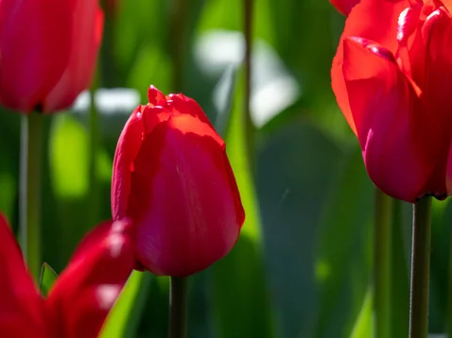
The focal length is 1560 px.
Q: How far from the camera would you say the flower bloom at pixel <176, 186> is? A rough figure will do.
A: approximately 49 centimeters
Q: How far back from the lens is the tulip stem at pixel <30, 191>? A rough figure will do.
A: approximately 63 centimeters
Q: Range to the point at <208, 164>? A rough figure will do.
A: approximately 49 centimeters
